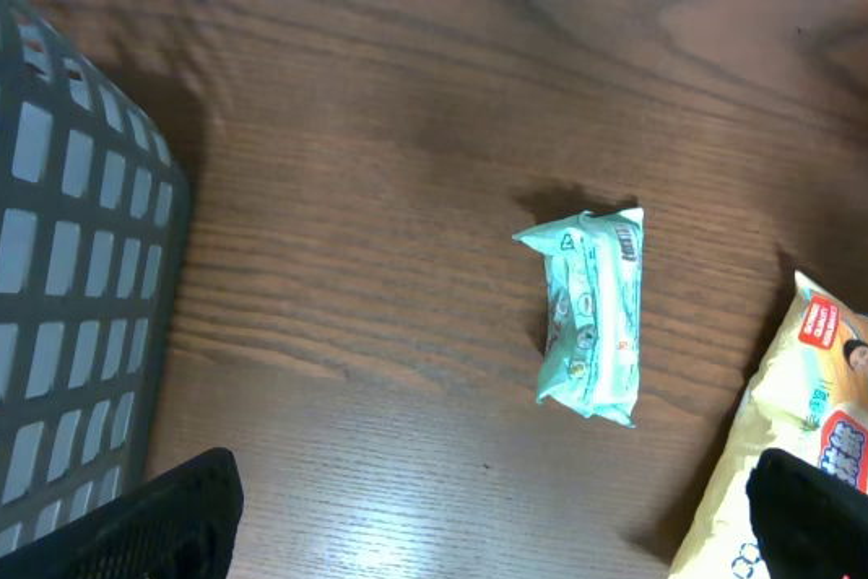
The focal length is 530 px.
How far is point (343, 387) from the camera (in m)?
0.311
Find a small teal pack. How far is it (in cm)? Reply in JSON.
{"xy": [589, 244], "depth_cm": 28.1}
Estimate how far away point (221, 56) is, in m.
0.318
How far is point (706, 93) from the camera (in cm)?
33.5
